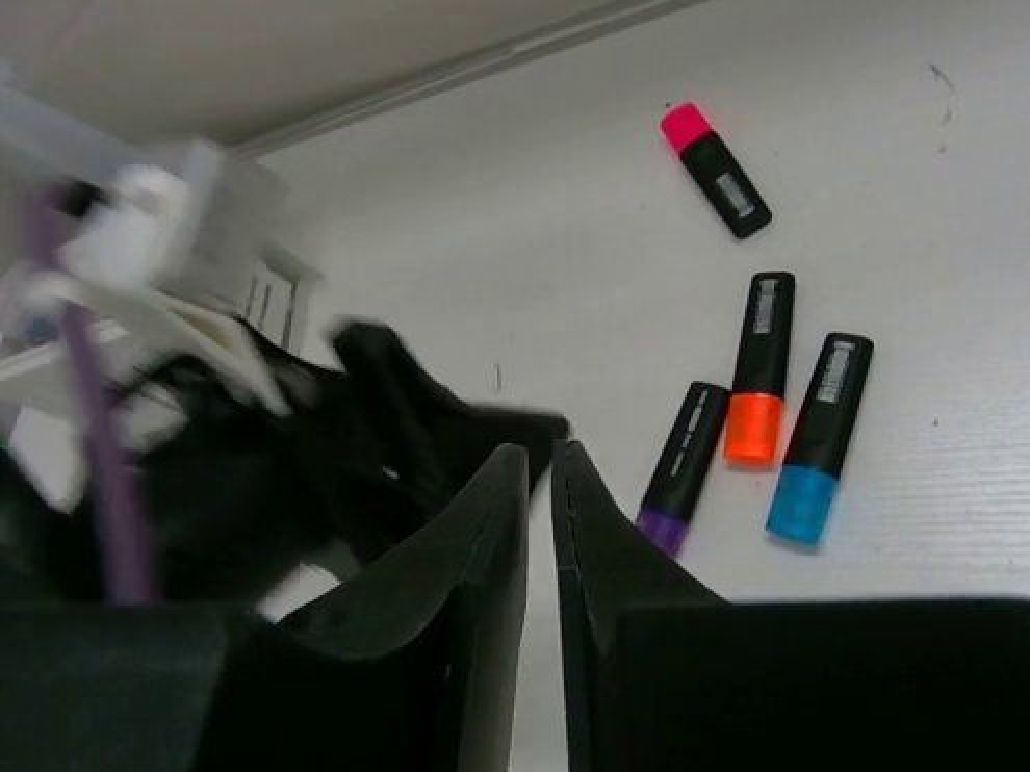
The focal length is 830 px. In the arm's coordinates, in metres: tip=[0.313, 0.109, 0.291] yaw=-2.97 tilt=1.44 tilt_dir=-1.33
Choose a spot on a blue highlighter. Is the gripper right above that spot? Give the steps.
Blue highlighter: at (818, 450)
Where the gripper would land: (860, 683)
Error right in the image ~ 0.003 m
Error up in the image ~ 0.100 m
Image right, in the arm's axes = (cos(yaw), sin(yaw)) = (cos(-2.97), sin(-2.97)) = (-0.985, -0.171)
Image up, in the arm's axes = (-sin(yaw), cos(yaw)) = (0.171, -0.985)
Move = error right * image right + error up * image up = 0.003 * (-0.985, -0.171) + 0.100 * (0.171, -0.985) = (0.014, -0.099) m
Target = tip + move = (0.313, 0.109) + (0.014, -0.099) = (0.327, 0.010) m
Length of the move = sqrt(0.014**2 + (-0.099)**2) = 0.100 m
Lined up (within 0.02 m)? 0.100 >= 0.02, so no
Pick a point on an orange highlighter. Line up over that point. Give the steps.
Orange highlighter: at (766, 325)
Where the gripper would land: (860, 683)
Error right in the image ~ -0.011 m
Error up in the image ~ 0.172 m
Image right, in the arm's axes = (cos(yaw), sin(yaw)) = (cos(-2.97), sin(-2.97)) = (-0.985, -0.171)
Image up, in the arm's axes = (-sin(yaw), cos(yaw)) = (0.171, -0.985)
Move = error right * image right + error up * image up = -0.011 * (-0.985, -0.171) + 0.172 * (0.171, -0.985) = (0.040, -0.168) m
Target = tip + move = (0.313, 0.109) + (0.040, -0.168) = (0.353, -0.059) m
Length of the move = sqrt(0.040**2 + (-0.168)**2) = 0.173 m
Lined up to begin with (within 0.02 m)? 0.173 >= 0.02, so no
